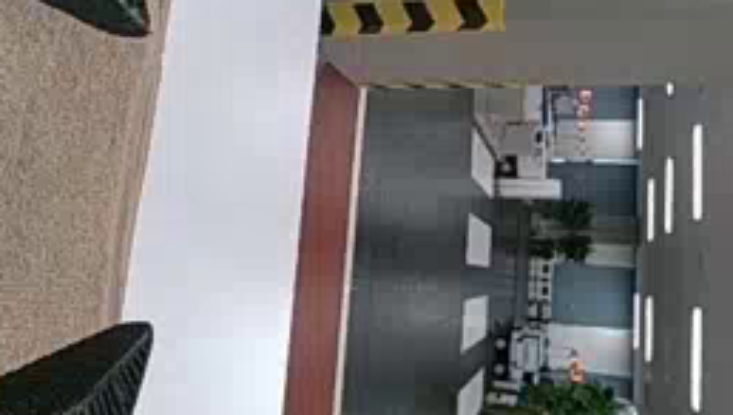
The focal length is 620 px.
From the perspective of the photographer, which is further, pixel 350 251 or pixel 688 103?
pixel 688 103

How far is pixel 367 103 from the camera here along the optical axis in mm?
3344

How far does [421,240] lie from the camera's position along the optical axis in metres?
4.697

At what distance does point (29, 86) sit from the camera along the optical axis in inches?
10.38

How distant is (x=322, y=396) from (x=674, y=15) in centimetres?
220.1

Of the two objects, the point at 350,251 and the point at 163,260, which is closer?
the point at 163,260

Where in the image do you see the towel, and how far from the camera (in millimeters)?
(4, 149), 255 millimeters

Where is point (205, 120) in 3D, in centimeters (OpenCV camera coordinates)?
(-10.8, -5.9, 42.0)

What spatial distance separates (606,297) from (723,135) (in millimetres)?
7110

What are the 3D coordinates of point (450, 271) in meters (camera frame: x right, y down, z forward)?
(0.791, 0.595, 5.805)

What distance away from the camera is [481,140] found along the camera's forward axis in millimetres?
7321

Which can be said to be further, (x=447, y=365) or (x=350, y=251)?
(x=447, y=365)

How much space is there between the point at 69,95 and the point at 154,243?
116 mm

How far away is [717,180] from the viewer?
7028mm

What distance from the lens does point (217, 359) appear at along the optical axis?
0.453 meters

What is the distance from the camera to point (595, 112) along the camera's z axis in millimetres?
13075

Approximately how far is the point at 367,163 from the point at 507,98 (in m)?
4.008

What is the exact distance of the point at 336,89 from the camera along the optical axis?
114.08 inches
